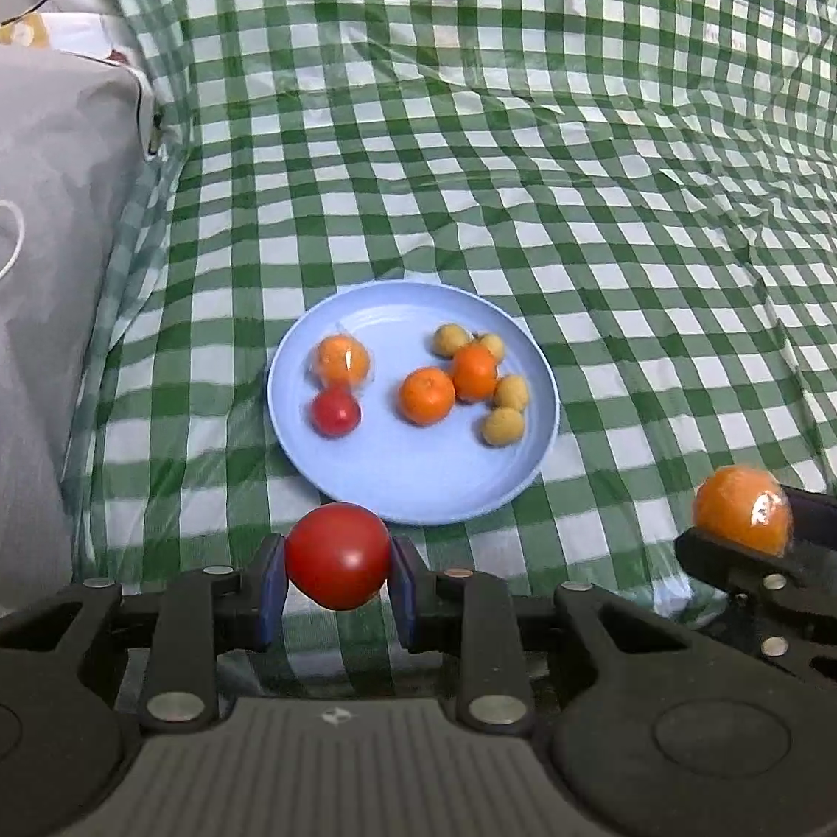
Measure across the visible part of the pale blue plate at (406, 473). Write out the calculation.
Real size ≈ 19.2 cm
Opposite edges: (279, 346), (545, 454)
Apparent size = √((545 - 279)² + (454 - 346)²) = 287 px
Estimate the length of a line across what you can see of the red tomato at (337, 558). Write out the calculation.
Real size ≈ 2.8 cm
Opposite edges: (337, 503), (337, 610)
Apparent size = 610 - 503 = 107 px
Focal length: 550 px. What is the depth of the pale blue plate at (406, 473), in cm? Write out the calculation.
Distance = focal length × real size / apparent size = 550 × 19.2 / 287 = 36.8 cm
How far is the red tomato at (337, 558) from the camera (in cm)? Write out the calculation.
Distance = focal length × real size / apparent size = 550 × 2.8 / 107 = 14.4 cm
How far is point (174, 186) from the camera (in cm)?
51.4
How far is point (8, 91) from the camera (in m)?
0.349
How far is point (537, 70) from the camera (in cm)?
57.1
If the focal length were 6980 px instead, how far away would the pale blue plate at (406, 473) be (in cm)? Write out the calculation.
Distance = focal length × real size / apparent size = 6980 × 19.2 / 287 = 467.0 cm
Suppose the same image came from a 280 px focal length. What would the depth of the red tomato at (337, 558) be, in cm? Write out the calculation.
Distance = focal length × real size / apparent size = 280 × 2.8 / 107 = 7.3 cm
